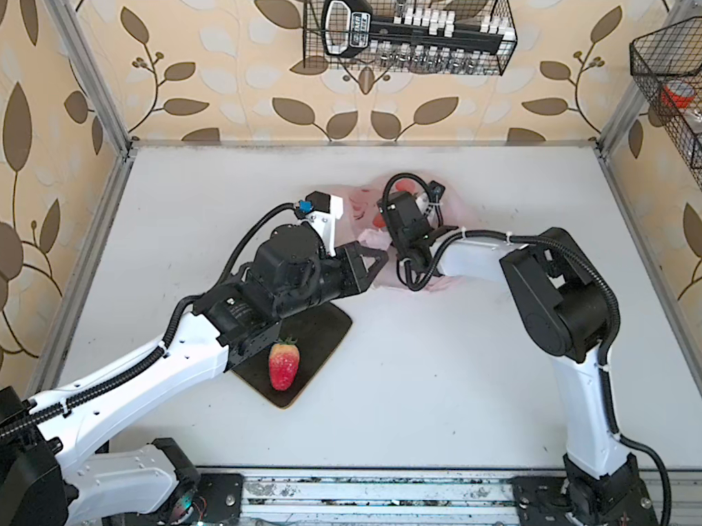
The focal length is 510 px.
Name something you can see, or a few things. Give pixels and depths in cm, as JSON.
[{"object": "red fake strawberry", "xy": [285, 356], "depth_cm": 84.9}, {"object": "black tool set in basket", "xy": [350, 27], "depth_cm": 86.0}, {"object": "red capped item in basket", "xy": [680, 93], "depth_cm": 89.9}]
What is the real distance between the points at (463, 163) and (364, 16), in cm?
49.9
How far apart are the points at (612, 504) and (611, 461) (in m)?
0.06
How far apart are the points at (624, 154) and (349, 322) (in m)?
0.80
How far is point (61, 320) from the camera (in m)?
1.00
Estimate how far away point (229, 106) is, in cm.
118.9
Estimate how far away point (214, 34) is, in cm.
104.1
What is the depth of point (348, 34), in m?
0.88
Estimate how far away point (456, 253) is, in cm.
71.5
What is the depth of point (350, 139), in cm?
126.3
